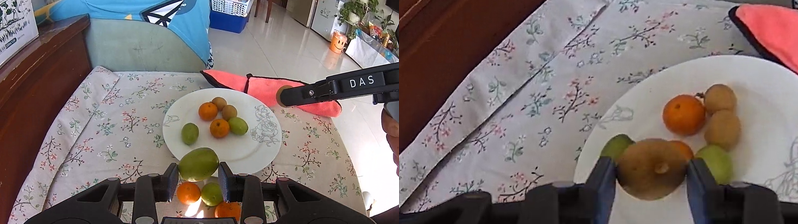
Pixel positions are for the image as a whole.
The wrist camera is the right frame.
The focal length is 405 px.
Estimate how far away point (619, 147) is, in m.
0.312
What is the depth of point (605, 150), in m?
0.314
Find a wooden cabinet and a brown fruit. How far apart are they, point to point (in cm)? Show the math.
Wooden cabinet: pixel (410, 54), depth: about 41.5 cm
Brown fruit: pixel (651, 176), depth: about 13.8 cm
Difference in the image plane: about 28.6 cm
Depth difference = 41.5 - 13.8 = 27.7 cm
Straight-line distance = sqrt(difference in the image plane^2 + depth difference^2) = sqrt(28.6^2 + 27.7^2) = 39.8 cm
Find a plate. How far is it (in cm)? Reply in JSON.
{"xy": [768, 87], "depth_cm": 31.9}
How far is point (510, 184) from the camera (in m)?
0.362
